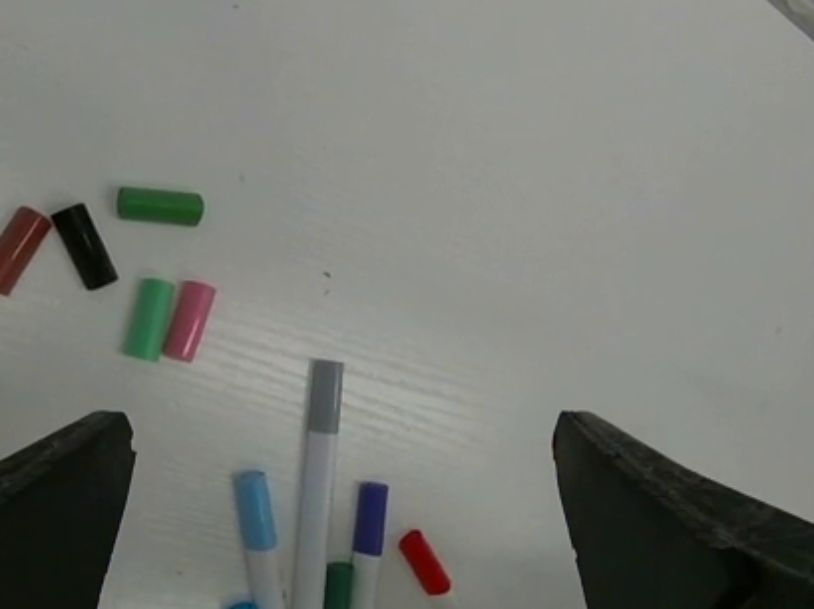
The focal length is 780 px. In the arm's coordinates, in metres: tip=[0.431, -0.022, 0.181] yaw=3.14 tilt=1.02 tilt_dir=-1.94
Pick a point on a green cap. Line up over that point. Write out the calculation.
Green cap: pixel (337, 602)
Where the gripper would land: (136, 397)
Gap right in the image ~ 0.083 m
Gap up in the image ~ -0.089 m
Image right, in the arm's axes = (cos(yaw), sin(yaw)) = (cos(3.14), sin(3.14)) = (-1.000, 0.002)
Image up, in the arm's axes = (-sin(yaw), cos(yaw)) = (-0.002, -1.000)
Move = gap right * image right + gap up * image up = 0.083 * (-1.000, 0.002) + (-0.089) * (-0.002, -1.000) = (-0.083, 0.089) m
Target = tip + move = (0.431, -0.022) + (-0.083, 0.089) = (0.348, 0.067) m
Length of the move = sqrt((-0.083)**2 + 0.089**2) = 0.122 m
Lined up before moving (within 0.02 m)? 0.122 >= 0.02, so no
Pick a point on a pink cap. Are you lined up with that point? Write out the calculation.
Pink cap: pixel (196, 299)
Where the gripper would land: (136, 397)
Gap right in the image ~ 0.021 m
Gap up in the image ~ 0.037 m
Image right, in the arm's axes = (cos(yaw), sin(yaw)) = (cos(3.14), sin(3.14)) = (-1.000, 0.002)
Image up, in the arm's axes = (-sin(yaw), cos(yaw)) = (-0.002, -1.000)
Move = gap right * image right + gap up * image up = 0.021 * (-1.000, 0.002) + 0.037 * (-0.002, -1.000) = (-0.021, -0.037) m
Target = tip + move = (0.431, -0.022) + (-0.021, -0.037) = (0.410, -0.059) m
Length of the move = sqrt((-0.021)**2 + (-0.037)**2) = 0.043 m
Lined up (within 0.02 m)? 0.043 >= 0.02, so no
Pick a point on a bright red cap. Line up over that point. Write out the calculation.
Bright red cap: pixel (416, 552)
Where the gripper would land: (136, 397)
Gap right in the image ~ 0.123 m
Gap up in the image ~ -0.073 m
Image right, in the arm's axes = (cos(yaw), sin(yaw)) = (cos(3.14), sin(3.14)) = (-1.000, 0.002)
Image up, in the arm's axes = (-sin(yaw), cos(yaw)) = (-0.002, -1.000)
Move = gap right * image right + gap up * image up = 0.123 * (-1.000, 0.002) + (-0.073) * (-0.002, -1.000) = (-0.123, 0.073) m
Target = tip + move = (0.431, -0.022) + (-0.123, 0.073) = (0.308, 0.051) m
Length of the move = sqrt((-0.123)**2 + 0.073**2) = 0.143 m
Lined up before moving (within 0.02 m)? 0.143 >= 0.02, so no
